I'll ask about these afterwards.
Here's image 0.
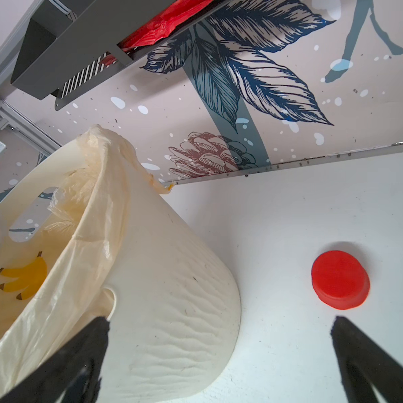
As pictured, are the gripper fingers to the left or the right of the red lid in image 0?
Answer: left
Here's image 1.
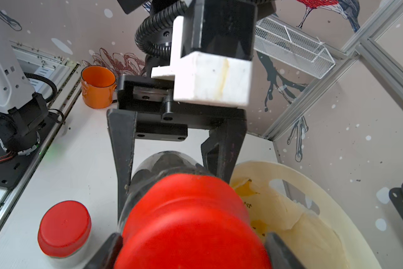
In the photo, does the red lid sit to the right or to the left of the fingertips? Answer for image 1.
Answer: left
